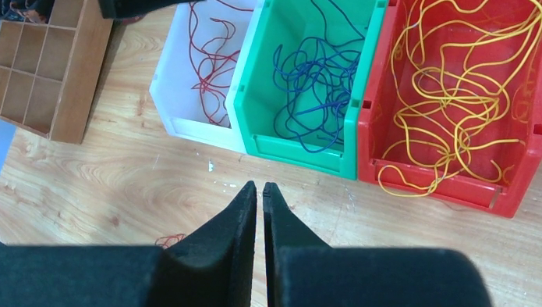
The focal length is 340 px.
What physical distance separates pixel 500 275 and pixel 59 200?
1.941 feet

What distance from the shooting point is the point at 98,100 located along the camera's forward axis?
0.548 m

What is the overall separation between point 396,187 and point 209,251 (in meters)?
0.240

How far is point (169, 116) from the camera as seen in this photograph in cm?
40.1

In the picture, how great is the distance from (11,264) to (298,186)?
0.333 m

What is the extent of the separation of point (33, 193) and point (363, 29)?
58.9 cm

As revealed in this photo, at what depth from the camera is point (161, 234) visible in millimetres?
433

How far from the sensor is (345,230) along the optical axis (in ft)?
1.079

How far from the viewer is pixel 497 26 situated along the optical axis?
0.288m

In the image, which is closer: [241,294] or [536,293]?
[241,294]

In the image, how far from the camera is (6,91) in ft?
1.916

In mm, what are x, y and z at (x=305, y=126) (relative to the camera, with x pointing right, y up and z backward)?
(37, 29, -361)

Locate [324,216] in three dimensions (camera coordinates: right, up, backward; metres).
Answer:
(0.054, -0.064, -0.341)

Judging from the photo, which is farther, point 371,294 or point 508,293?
point 508,293

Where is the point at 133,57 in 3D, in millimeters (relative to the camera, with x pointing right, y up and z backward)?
(-218, 153, -531)

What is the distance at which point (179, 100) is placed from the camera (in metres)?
0.409

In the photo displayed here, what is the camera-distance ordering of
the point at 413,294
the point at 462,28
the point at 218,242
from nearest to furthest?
the point at 413,294 < the point at 218,242 < the point at 462,28

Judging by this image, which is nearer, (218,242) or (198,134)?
(218,242)

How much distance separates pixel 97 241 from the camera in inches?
19.03

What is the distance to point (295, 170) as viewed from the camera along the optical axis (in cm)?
36.6

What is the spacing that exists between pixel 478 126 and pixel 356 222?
137 millimetres

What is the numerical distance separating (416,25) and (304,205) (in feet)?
0.666

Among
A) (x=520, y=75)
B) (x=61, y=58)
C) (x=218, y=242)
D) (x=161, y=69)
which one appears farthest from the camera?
(x=61, y=58)
